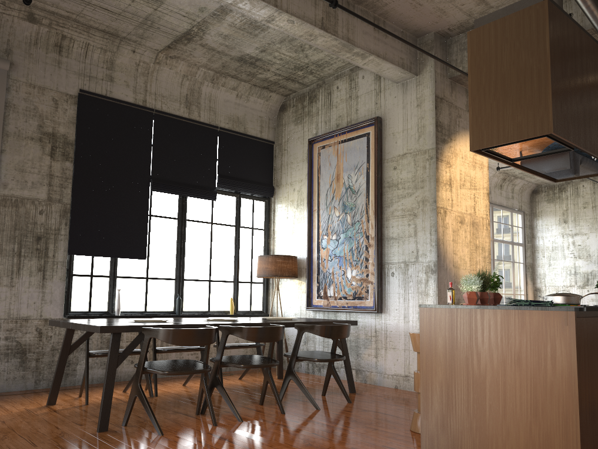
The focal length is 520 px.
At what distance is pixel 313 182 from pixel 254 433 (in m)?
5.30

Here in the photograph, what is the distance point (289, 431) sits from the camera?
16.5ft

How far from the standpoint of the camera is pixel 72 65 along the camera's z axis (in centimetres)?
794

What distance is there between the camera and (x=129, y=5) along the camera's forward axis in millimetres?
7251

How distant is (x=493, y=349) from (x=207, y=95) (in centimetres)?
721

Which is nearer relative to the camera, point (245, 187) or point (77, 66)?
point (77, 66)

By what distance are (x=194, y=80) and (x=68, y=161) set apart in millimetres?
2696

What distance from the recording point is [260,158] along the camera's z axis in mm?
10203

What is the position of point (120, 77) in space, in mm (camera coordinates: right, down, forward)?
(-2855, -2343, 8430)

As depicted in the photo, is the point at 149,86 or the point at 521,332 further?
the point at 149,86

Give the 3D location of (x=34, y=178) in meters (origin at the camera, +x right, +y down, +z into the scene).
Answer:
(-3.75, -0.65, 7.42)

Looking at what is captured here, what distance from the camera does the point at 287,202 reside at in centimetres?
1002

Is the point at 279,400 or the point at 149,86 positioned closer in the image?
the point at 279,400

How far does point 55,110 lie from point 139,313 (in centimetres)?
331

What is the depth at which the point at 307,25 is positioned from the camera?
656 centimetres

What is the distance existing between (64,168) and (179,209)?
1.98 m

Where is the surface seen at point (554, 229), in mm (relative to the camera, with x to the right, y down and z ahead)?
(8389, 158, 17134)

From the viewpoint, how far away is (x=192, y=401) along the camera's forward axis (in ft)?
21.2

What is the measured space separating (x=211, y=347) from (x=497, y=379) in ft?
20.0

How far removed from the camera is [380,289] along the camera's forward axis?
315 inches

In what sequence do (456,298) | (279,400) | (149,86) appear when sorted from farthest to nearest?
(149,86), (456,298), (279,400)

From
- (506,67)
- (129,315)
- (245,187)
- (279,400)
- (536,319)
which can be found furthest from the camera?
(245,187)

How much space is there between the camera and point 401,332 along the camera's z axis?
302 inches
